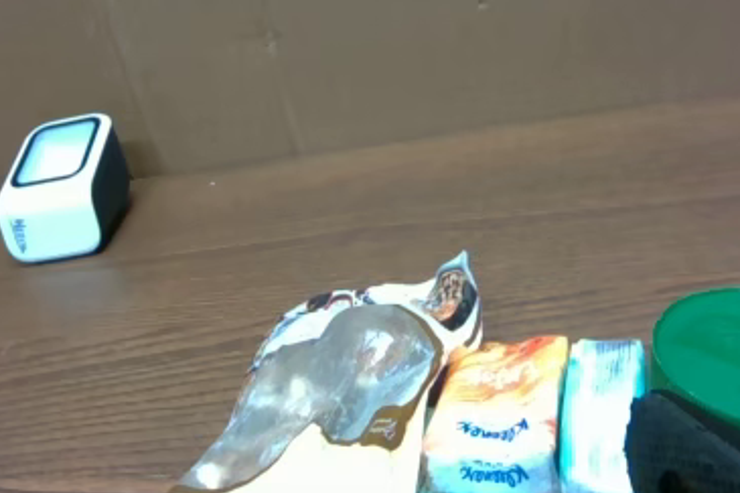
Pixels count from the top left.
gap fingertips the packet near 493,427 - 179 millimetres
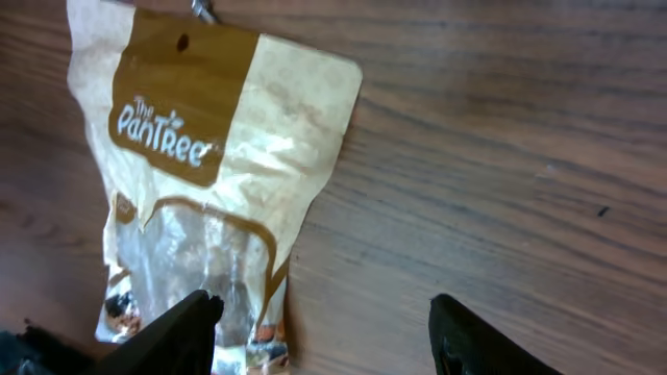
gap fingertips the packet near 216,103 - 103 millimetres
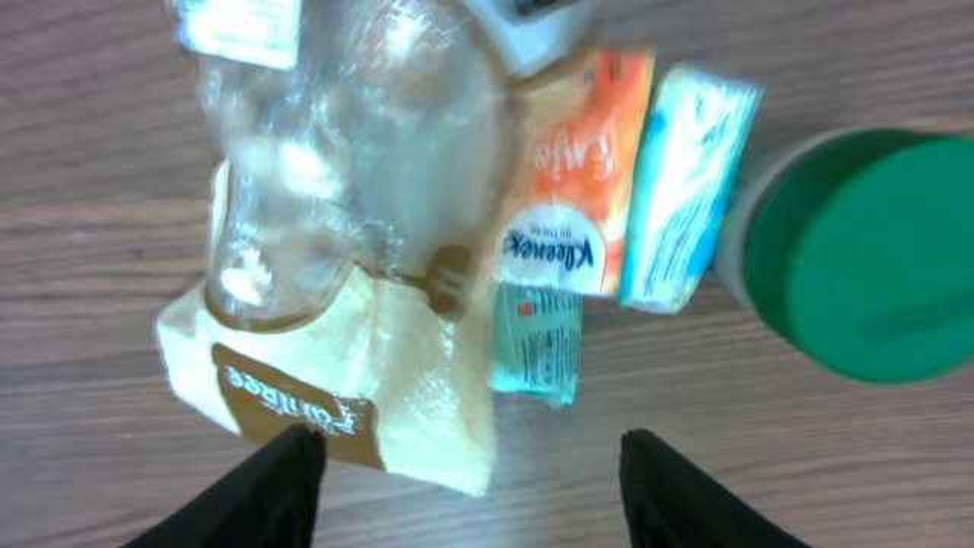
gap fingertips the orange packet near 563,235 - 80 millimetres
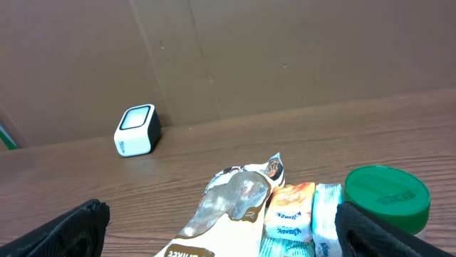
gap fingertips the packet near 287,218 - 176 millimetres
